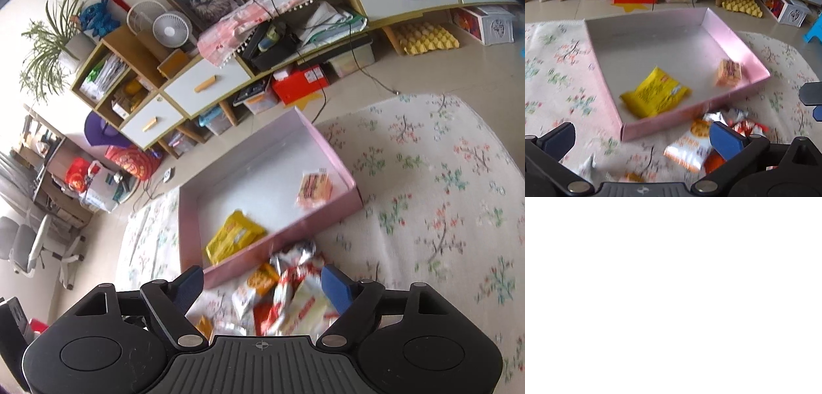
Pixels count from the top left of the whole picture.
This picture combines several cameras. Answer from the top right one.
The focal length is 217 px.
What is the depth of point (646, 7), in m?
1.060
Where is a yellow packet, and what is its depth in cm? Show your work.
Position in the image: (655, 94)
Endpoints: (632, 114), (675, 79)
Span in the image = sqrt((675 - 632)**2 + (114 - 79)**2) = 55 px
Actual span ~ 7.5 cm
Depth = focal length * actual span / span in the image = 217 * 7.5 / 55 = 29.6 cm
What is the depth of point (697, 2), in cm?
115.7
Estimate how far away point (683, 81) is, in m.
0.330
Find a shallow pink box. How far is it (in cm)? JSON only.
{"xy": [733, 39], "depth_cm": 36.7}
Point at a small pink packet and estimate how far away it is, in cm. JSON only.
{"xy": [728, 72], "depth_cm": 32.3}
